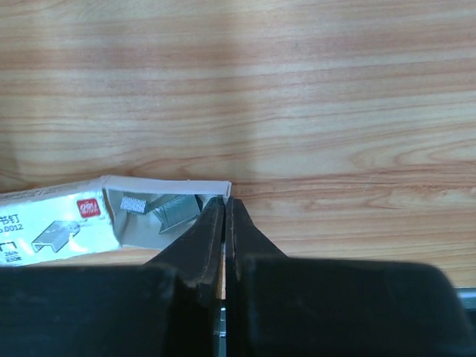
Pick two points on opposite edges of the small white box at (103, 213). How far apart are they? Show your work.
Actual size ≈ 3.2 cm
Edges: (99, 178), (107, 249)
Size in pixels = √((107 - 99)² + (249 - 178)²) = 71 px
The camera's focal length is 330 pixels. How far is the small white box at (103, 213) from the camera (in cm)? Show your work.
Depth = focal length × actual size / size in pixels = 330 × 3.2 / 71 = 14.9 cm
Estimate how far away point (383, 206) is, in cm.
15.8
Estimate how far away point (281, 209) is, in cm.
15.9
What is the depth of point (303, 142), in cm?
14.7
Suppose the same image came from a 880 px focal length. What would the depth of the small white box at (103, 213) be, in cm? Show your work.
Depth = focal length × actual size / size in pixels = 880 × 3.2 / 71 = 39.7 cm
